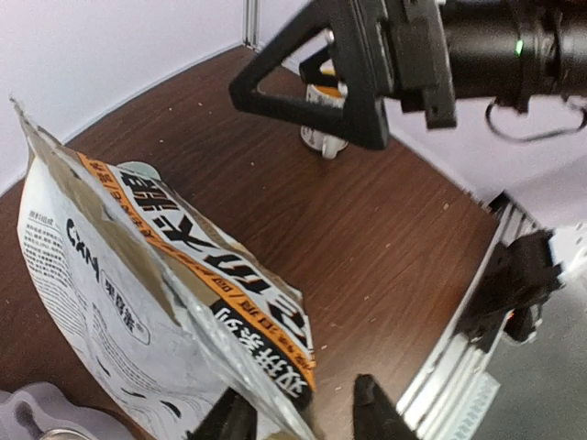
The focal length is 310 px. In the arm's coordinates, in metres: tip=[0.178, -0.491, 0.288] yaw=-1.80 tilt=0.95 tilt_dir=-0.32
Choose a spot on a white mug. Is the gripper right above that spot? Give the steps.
White mug: pixel (318, 141)
Spot straight below the gripper: (297, 389)
Error right in the picture ≈ 0.054 m
Error up in the picture ≈ 0.368 m
Picture right, in the arm's axes = (cos(yaw), sin(yaw)) = (cos(-1.80), sin(-1.80)) = (-0.227, -0.974)
Picture up, in the arm's axes = (-sin(yaw), cos(yaw)) = (0.974, -0.227)
Move = error right · picture right + error up · picture up = 0.054 · (-0.227, -0.974) + 0.368 · (0.974, -0.227) = (0.346, -0.136) m
Target = tip + move = (0.178, -0.491) + (0.346, -0.136) = (0.524, -0.627) m
Length of the move = √(0.346² + (-0.136)²) = 0.372 m
Lined up (within 0.02 m)? 0.372 ≥ 0.02, so no
